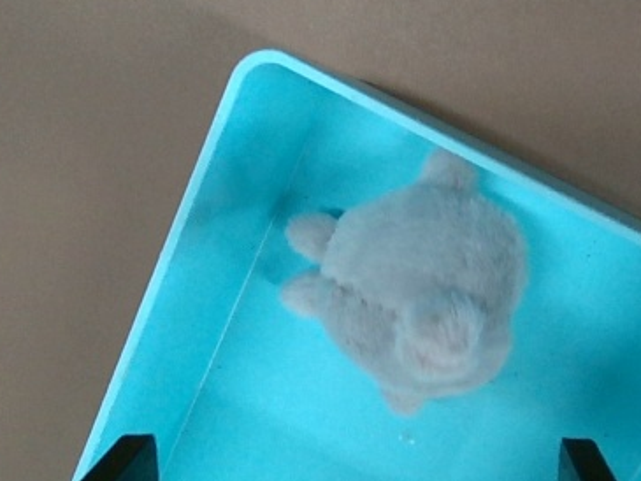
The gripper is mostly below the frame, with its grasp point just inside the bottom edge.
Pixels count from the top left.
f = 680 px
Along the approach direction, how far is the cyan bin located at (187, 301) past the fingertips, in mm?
117 millimeters
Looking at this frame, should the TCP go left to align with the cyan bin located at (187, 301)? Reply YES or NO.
YES
